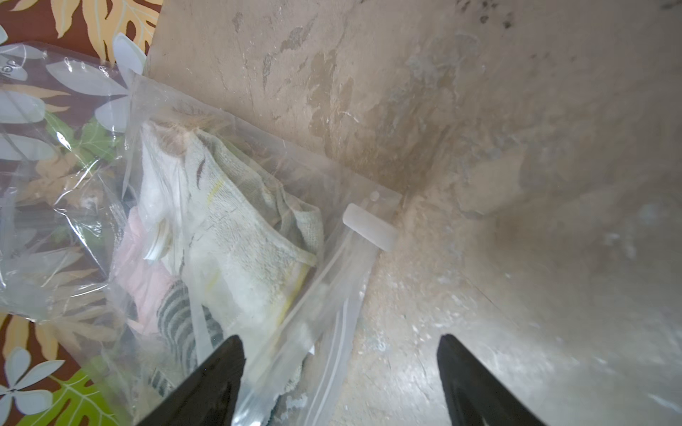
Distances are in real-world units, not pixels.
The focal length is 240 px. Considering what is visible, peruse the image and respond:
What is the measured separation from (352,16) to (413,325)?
197 millimetres

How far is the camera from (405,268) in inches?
6.04

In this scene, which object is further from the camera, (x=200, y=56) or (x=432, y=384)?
(x=200, y=56)

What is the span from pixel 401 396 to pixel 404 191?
0.128 m

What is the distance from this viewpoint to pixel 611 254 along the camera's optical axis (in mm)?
100

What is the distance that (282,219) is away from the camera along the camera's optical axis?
17.6 centimetres

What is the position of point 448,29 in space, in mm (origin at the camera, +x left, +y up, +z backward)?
(-59, 93, -130)

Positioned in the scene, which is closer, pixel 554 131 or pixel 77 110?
pixel 554 131

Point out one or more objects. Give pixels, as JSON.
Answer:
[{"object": "vacuum bag", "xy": [332, 287]}]

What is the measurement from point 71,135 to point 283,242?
0.647 meters

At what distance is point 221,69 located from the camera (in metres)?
0.266

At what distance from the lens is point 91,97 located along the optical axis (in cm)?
45.3

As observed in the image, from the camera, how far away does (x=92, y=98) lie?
45.7cm

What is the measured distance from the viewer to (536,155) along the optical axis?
11.2 centimetres

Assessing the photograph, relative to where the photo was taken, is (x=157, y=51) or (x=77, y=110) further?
(x=77, y=110)

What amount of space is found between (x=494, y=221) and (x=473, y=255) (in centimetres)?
2.0

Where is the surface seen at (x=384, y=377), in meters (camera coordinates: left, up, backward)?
(-0.032, -0.108, -0.168)

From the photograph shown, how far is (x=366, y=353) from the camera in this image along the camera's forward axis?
17.5 cm
